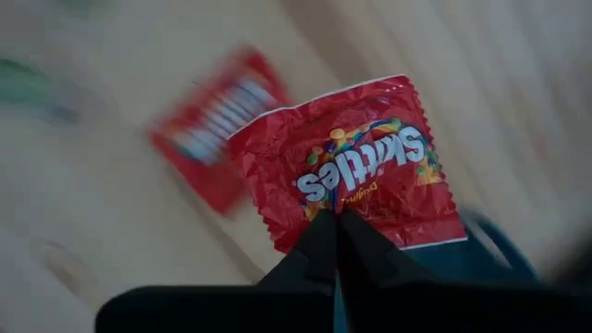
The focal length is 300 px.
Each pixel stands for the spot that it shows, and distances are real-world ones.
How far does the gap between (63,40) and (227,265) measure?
0.518 feet

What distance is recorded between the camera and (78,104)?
0.165 meters

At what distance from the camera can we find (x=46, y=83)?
160 mm

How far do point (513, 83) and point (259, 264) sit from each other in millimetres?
221

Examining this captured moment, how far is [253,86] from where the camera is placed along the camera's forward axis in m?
0.182

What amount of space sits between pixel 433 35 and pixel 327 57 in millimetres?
75

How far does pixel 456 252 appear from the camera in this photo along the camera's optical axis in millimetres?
224

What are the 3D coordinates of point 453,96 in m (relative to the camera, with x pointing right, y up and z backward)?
(0.108, 0.050, -0.208)

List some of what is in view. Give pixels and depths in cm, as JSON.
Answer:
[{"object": "red candy packet", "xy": [356, 166], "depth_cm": 10.8}]

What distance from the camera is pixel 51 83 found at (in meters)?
0.161

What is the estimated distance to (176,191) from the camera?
0.182 m

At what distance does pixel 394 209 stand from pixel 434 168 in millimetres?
23

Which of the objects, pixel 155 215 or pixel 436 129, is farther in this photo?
pixel 436 129

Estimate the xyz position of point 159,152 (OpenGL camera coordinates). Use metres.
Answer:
(-0.082, 0.010, -0.177)

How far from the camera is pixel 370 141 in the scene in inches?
4.38

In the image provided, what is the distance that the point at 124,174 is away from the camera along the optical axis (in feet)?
0.575

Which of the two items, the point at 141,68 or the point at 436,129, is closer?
the point at 141,68
